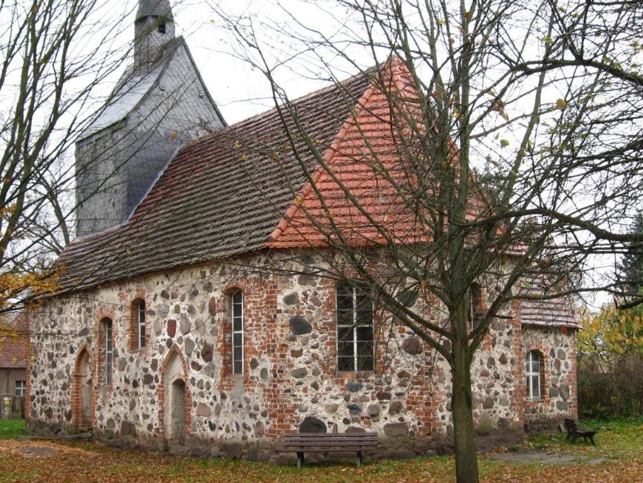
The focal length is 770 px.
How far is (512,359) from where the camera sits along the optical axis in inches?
593

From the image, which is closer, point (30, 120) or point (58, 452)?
point (30, 120)

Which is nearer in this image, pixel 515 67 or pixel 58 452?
pixel 515 67

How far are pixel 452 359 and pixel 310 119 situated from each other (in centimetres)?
856

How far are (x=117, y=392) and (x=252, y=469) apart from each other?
19.9ft

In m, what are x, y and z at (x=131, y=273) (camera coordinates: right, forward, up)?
(-4.22, 16.98, -0.71)

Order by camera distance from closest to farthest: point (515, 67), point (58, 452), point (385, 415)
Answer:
point (515, 67) → point (385, 415) → point (58, 452)

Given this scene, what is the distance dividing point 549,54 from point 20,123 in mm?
6165

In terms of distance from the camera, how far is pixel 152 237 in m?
17.8

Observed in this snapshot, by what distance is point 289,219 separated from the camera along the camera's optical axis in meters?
9.55

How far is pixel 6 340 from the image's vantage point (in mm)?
12311

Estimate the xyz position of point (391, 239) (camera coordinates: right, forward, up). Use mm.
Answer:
(785, 8733, 24)

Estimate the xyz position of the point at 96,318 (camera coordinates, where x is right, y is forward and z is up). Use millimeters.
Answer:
(-5654, 19193, -1945)

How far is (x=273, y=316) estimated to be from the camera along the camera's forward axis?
13.9 meters

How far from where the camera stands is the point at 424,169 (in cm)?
731

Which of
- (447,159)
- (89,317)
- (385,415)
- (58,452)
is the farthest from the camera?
(89,317)

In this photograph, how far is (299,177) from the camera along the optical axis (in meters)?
15.0

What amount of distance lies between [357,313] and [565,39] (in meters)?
8.01

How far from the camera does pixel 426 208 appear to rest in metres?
8.85

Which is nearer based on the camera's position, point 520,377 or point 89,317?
point 520,377

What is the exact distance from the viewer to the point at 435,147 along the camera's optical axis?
7.46 m

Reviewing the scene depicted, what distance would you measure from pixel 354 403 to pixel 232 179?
6201 mm

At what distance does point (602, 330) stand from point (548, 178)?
26179mm
